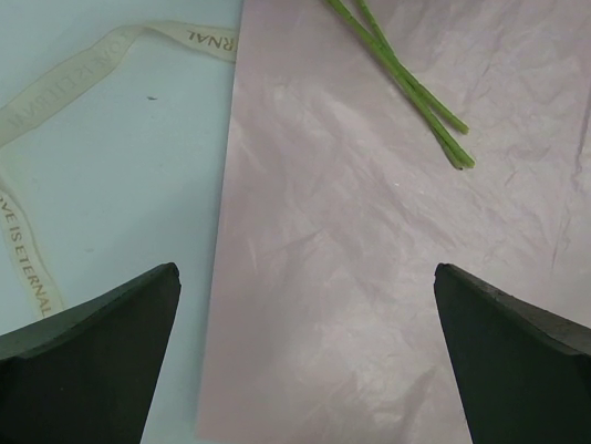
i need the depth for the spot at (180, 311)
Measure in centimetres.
35.4

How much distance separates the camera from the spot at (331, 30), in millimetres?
316

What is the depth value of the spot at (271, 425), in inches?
14.1

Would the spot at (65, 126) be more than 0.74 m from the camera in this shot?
No

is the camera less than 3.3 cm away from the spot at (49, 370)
No

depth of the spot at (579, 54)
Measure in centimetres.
31.7

